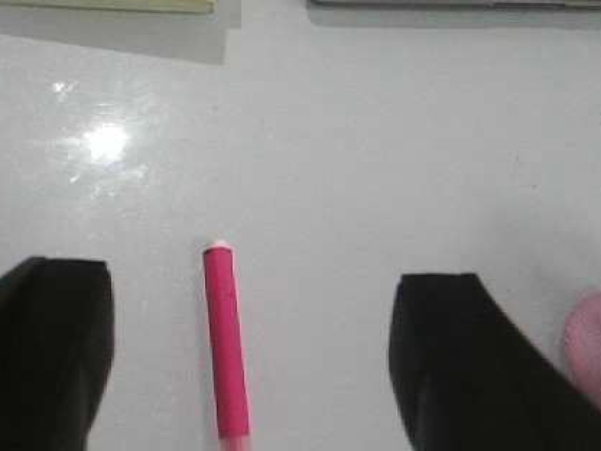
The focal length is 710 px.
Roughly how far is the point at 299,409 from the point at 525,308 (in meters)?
0.14

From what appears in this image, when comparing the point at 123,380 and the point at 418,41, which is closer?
the point at 123,380

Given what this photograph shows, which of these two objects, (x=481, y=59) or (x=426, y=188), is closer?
(x=426, y=188)

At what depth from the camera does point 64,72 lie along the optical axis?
0.42 meters

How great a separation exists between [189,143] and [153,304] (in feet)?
0.32

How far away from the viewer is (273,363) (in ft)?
1.24

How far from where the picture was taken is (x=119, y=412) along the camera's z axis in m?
0.36

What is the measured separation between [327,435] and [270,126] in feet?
0.58

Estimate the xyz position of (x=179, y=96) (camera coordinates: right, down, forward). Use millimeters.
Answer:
(-73, -78, 423)

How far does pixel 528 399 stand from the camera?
0.09 metres

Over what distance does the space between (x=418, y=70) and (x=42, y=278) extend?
0.39m

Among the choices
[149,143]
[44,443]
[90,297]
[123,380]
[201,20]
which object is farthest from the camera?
[201,20]

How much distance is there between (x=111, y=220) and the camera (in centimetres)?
38.9

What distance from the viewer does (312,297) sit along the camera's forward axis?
393 millimetres

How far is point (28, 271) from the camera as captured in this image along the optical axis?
109mm

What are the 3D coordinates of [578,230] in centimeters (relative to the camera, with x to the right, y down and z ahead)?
(16.5, 0.2, 43.5)

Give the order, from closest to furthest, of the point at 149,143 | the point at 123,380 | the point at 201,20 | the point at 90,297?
the point at 90,297 → the point at 123,380 → the point at 149,143 → the point at 201,20

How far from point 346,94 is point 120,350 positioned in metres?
0.20

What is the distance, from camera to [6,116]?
0.40 meters

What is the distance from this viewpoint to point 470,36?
1.555ft

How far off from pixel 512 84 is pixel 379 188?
0.12m

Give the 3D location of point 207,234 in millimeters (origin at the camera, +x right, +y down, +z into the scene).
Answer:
(-52, 5, 395)

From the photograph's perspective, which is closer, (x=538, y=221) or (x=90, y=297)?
(x=90, y=297)
